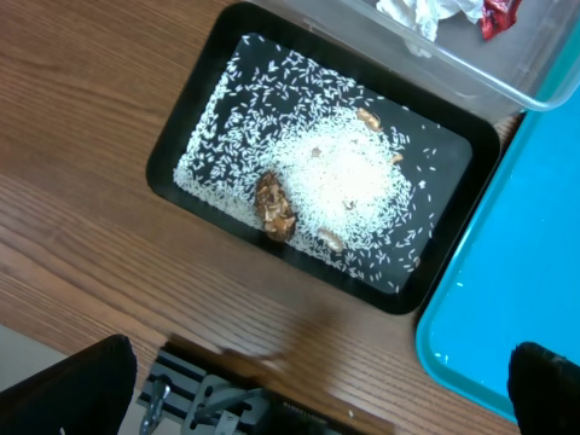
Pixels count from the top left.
how far left or right do the fingers have to go to be in line with the black tray at x=167, y=170
(1) right: 150 millimetres
(2) left: 150 millimetres
-> 2
Need the left-right offset of the rice scraps at x=341, y=181 wrt the fingertips.
-> Right: 17 millimetres.
What's the camera depth reading for the black tray at x=167, y=170?
(1) 1176 millimetres
(2) 2085 millimetres
(3) 374 millimetres
(4) 663 millimetres
-> 3
Depth reading at the rice scraps at x=341, y=181?
(1) 171 millimetres
(2) 375 millimetres
(3) 823 millimetres
(4) 1805 millimetres
-> 2
